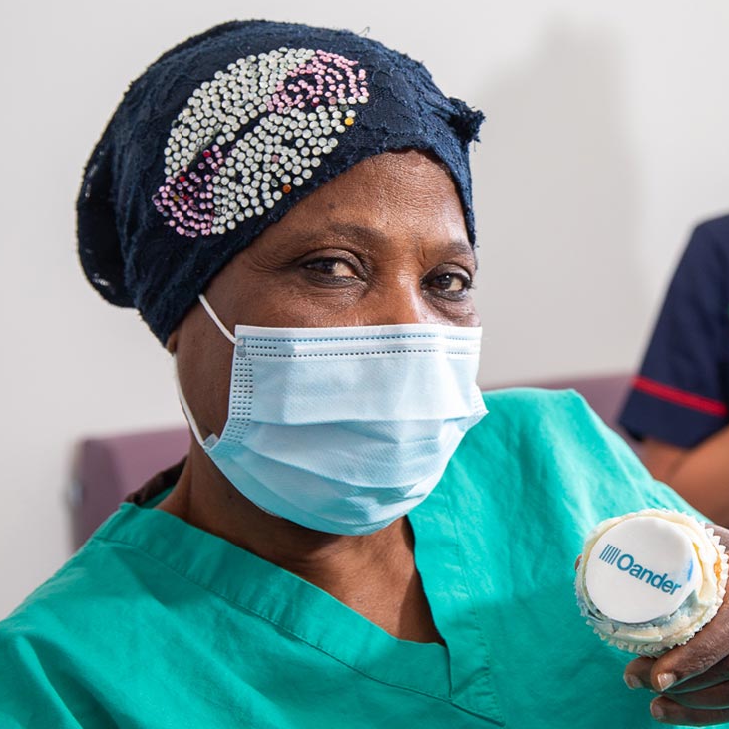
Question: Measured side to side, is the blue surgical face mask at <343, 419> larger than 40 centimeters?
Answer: Nope.

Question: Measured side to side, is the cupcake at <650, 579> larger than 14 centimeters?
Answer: Nope.

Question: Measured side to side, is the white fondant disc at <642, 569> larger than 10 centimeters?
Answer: Nope.

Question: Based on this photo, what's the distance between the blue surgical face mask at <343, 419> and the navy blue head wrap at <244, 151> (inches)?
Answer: 6.1 inches.

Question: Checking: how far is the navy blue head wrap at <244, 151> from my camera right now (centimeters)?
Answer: 98.1 centimeters.

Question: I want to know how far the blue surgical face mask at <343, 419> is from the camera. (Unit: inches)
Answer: 38.6 inches.

